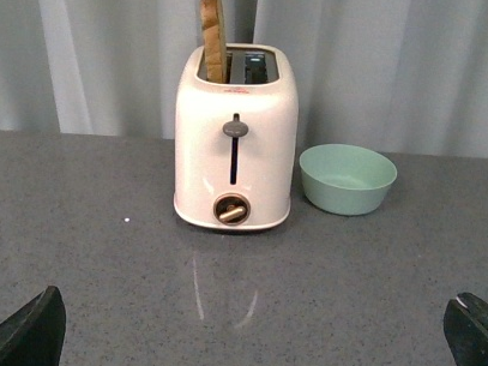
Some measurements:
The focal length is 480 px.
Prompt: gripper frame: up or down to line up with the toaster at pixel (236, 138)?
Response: Down.

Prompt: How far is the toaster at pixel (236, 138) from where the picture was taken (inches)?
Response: Approximately 18.3 inches.

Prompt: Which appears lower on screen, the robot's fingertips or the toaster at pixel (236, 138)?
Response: The robot's fingertips.

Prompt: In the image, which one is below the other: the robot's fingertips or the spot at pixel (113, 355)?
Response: The spot at pixel (113, 355).

